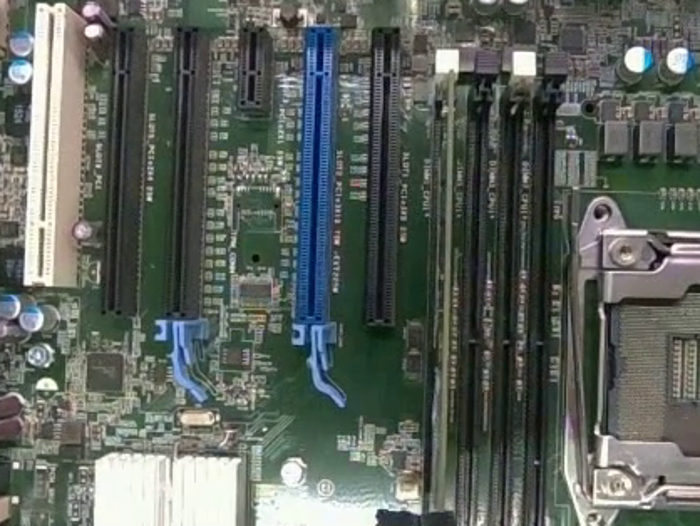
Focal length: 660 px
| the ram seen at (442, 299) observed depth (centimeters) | 20.1 |
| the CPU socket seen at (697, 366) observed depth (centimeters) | 19.2 |
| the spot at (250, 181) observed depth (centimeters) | 21.2 |
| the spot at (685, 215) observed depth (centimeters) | 19.7 |
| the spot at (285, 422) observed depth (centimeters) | 20.5 |
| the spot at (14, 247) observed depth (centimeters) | 21.6 |
